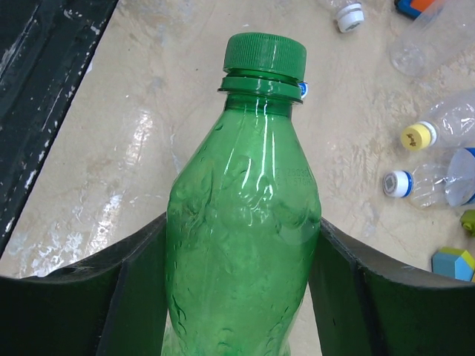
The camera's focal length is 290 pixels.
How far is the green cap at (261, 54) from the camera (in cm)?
10.2
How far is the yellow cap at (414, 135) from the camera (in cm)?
32.3
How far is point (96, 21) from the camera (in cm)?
30.8
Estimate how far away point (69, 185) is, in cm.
27.3
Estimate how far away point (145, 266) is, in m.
0.10
